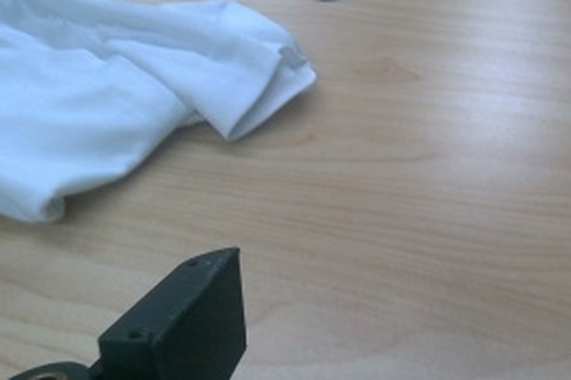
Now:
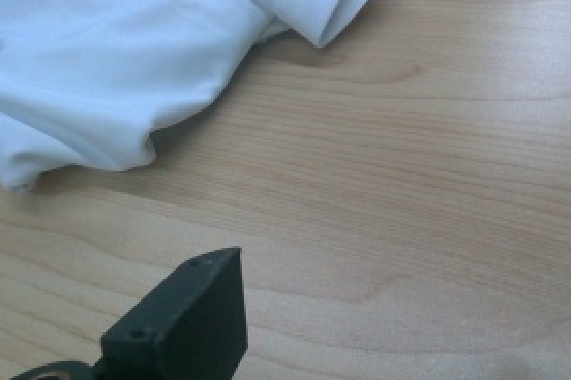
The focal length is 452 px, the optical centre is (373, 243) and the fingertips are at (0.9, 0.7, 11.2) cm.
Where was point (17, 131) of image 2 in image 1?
out of view
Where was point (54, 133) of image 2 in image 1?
out of view
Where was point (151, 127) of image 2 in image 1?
[64, 191]
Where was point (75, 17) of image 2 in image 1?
[19, 94]
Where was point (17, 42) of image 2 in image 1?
out of view
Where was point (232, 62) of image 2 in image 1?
[151, 143]
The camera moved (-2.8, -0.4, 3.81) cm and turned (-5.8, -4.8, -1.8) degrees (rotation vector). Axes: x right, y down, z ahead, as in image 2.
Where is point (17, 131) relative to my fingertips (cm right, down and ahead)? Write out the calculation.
Same point in image 1: out of view, so can't triangulate
Depth ~ 16.1 cm
Right of the camera ~ -12.9 cm
Down from the camera ~ -4.1 cm
Offset = (right, down, depth) - fingertips = (-12.9, -4.1, 16.1) - (0.9, 0.7, 11.2) = (-13.8, -4.8, 4.9) cm
Between the fingers? no
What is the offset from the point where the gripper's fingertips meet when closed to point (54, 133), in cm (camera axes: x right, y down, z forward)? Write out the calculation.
Same point in image 1: out of view, so can't triangulate
Depth ~ 16.1 cm
Right of the camera ~ -11.5 cm
Down from the camera ~ -4.0 cm
Offset = (right, down, depth) - fingertips = (-11.5, -4.0, 16.1) - (0.9, 0.7, 11.2) = (-12.4, -4.7, 4.9) cm
Between the fingers? no
